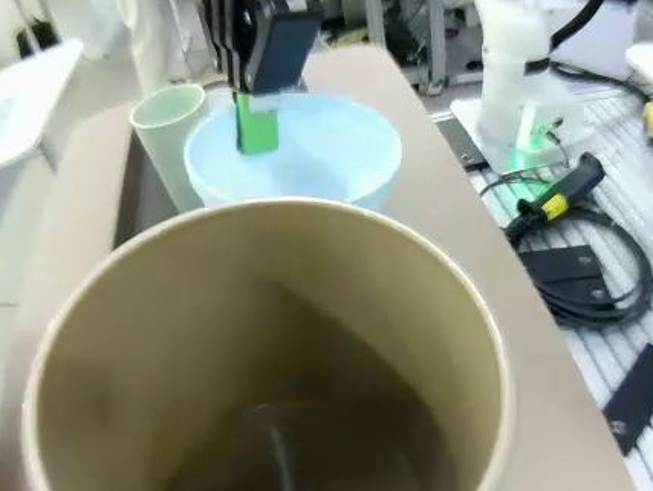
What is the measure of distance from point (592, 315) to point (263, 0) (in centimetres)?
58.6

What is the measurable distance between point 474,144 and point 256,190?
727mm

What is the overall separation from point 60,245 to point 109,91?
2563mm

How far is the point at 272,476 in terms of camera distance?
187mm

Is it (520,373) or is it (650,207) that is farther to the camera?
(650,207)

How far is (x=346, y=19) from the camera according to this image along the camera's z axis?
2522mm

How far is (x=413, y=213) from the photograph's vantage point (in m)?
0.642

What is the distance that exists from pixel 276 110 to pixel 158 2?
2426mm

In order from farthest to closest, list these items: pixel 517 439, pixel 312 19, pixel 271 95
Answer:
pixel 517 439 → pixel 271 95 → pixel 312 19

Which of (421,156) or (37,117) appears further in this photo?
(37,117)

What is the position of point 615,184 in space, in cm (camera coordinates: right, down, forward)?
(48.1, -11.0, 84.0)

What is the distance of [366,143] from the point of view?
31.1 centimetres

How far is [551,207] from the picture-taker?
767mm

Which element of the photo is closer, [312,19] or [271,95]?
[312,19]

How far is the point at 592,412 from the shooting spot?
0.433 m

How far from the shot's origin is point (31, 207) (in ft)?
7.919

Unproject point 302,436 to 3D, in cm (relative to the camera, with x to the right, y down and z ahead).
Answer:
(-0.9, 6.7, 18.6)

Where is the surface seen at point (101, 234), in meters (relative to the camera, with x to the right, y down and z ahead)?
(-0.302, -0.018, 0.707)

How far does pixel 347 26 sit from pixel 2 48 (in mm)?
2655

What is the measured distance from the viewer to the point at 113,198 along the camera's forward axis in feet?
2.494

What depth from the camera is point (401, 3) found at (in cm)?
246.8

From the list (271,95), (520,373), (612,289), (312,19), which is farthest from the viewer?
(612,289)

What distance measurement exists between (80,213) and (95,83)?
269.1 centimetres
